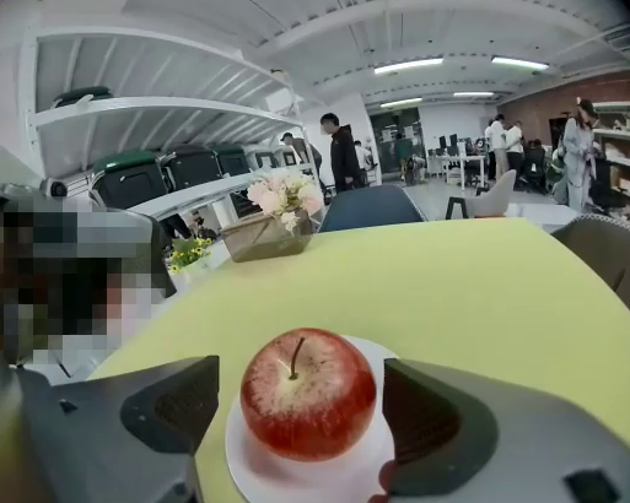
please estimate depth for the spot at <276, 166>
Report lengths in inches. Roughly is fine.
60 inches.
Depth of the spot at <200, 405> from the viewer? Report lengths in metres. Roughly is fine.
0.05 metres.
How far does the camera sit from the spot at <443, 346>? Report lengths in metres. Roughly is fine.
0.15 metres.
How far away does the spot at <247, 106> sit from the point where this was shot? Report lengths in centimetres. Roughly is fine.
169 centimetres.
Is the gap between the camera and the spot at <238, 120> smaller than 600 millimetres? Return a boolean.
False
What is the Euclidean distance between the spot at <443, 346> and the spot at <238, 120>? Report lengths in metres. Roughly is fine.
1.49 metres.
